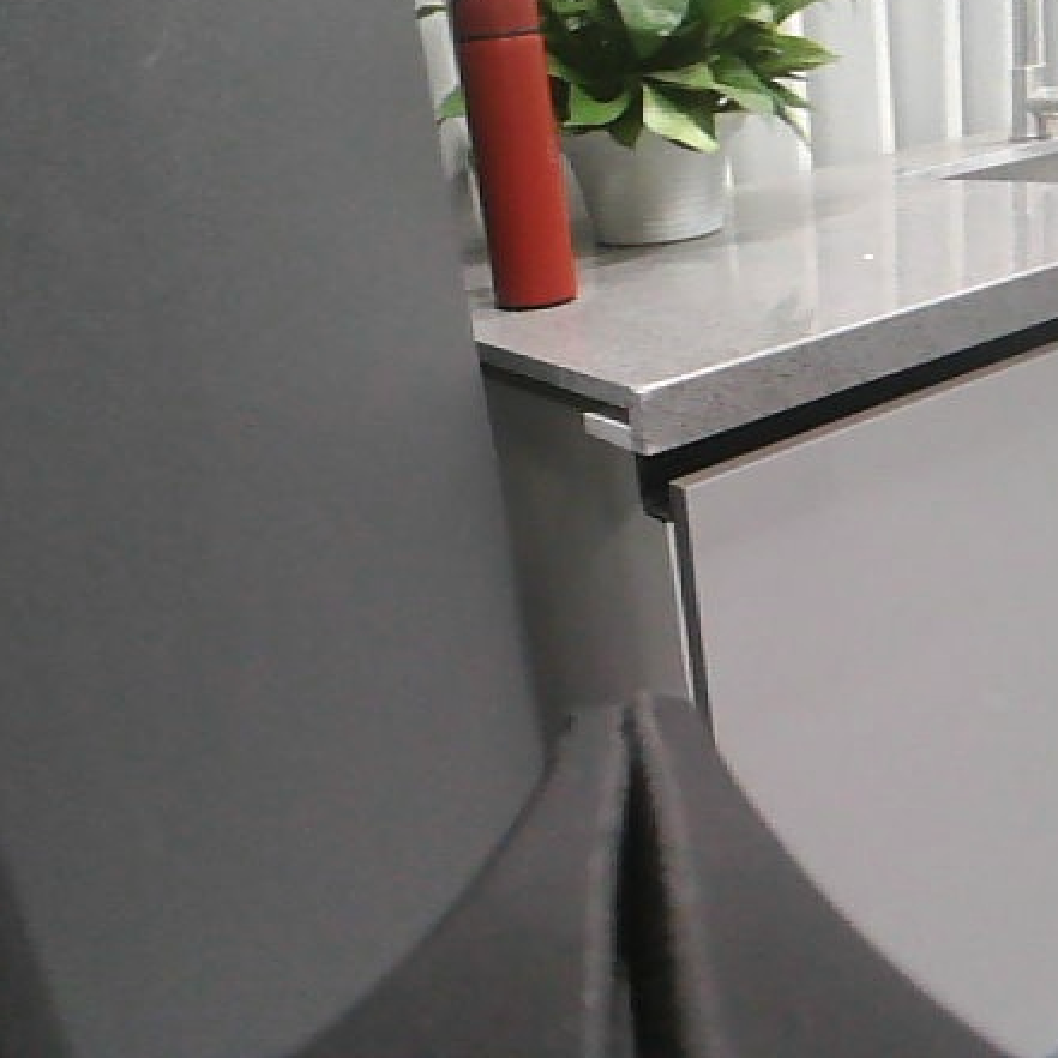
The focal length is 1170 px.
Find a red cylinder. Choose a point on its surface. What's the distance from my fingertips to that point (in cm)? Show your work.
Where the fingertips would meet: at (640, 776), depth ≈ 11.7 cm
Red cylinder: at (514, 133), depth ≈ 92.6 cm
Forward = object depth - fingertip depth = 92.6 - 11.7 = 80.9 cm
Right of the fingertips ≈ -9.4 cm
Down from the fingertips ≈ -28.7 cm
Straight-line distance = √(forward² + right² + down²) = √(80.9² + (-9.4)² + (-28.7)²) = 86.4 cm
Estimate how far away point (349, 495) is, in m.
0.650
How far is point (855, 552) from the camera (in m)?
0.871
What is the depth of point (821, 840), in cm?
89.9
